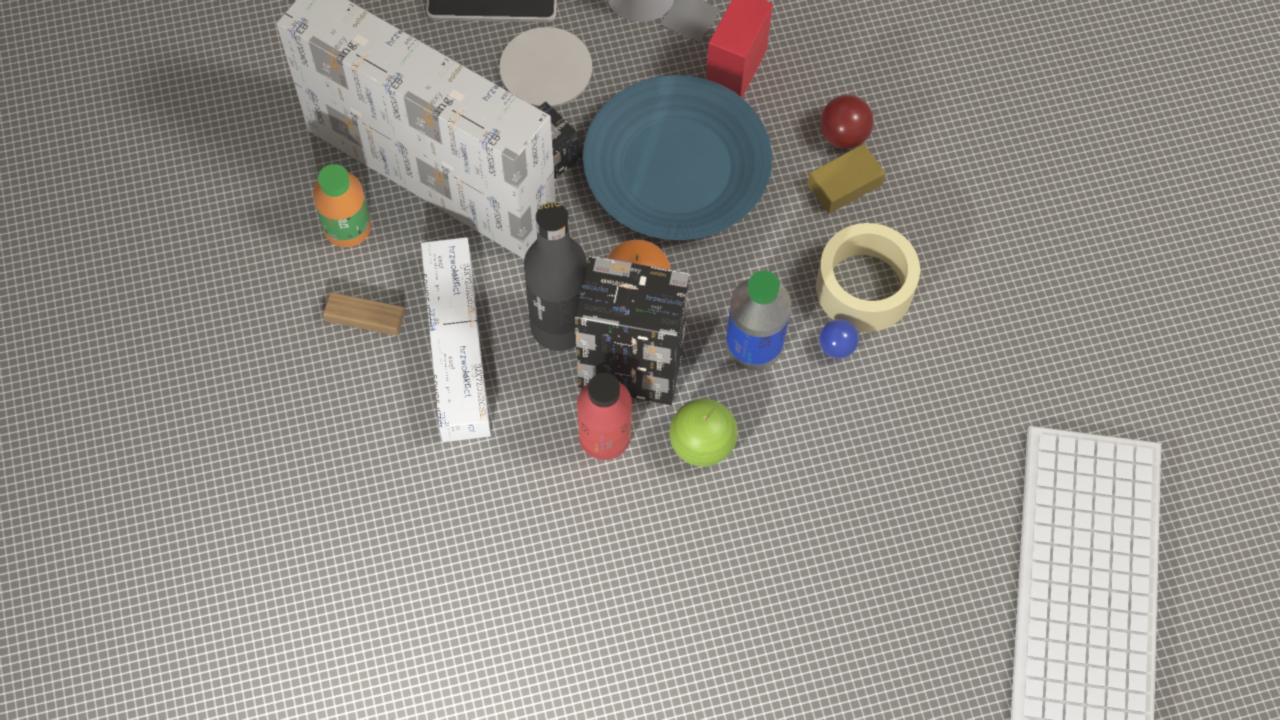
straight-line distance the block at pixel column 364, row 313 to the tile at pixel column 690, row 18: 0.50 metres.
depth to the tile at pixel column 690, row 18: 2.02 metres.
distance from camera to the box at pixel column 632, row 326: 1.68 metres.
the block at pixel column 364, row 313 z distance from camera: 1.85 metres.
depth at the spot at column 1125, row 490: 1.79 metres.
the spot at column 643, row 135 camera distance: 1.96 metres.
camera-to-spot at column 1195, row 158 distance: 1.96 metres.
